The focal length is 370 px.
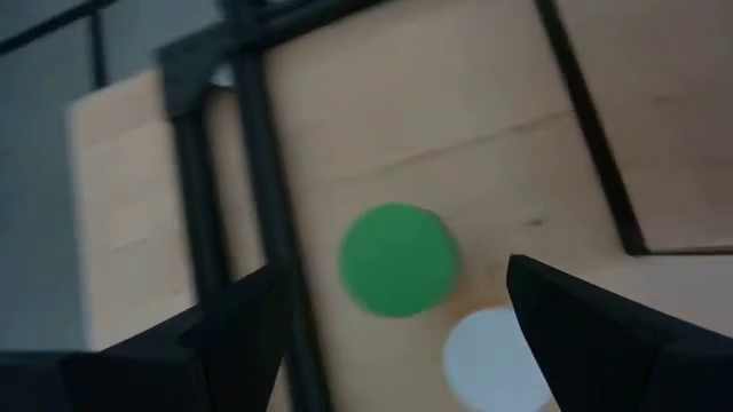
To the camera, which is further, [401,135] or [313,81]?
[313,81]

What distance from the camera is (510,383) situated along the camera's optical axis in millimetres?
150

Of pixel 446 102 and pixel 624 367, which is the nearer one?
pixel 624 367

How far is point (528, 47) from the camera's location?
0.23 metres

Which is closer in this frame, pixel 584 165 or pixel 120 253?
pixel 584 165

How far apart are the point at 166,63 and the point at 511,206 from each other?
0.27 m

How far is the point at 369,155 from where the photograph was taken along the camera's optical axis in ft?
0.82

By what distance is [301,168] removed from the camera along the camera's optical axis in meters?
0.26

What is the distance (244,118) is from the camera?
0.26m

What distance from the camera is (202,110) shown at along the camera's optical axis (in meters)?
0.27

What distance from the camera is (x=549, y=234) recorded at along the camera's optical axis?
216mm

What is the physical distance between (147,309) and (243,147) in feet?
0.46

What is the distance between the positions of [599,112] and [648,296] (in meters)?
0.11

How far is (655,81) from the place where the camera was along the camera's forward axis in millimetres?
213

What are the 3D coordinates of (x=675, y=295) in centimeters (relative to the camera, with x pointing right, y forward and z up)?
(16.3, 19.6, -4.6)

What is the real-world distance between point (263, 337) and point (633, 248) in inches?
8.23

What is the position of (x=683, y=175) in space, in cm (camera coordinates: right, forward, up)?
(17.3, 20.3, 1.9)

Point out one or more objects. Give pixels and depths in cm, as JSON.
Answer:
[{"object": "green-capped bottle", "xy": [400, 260], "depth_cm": 14.5}]
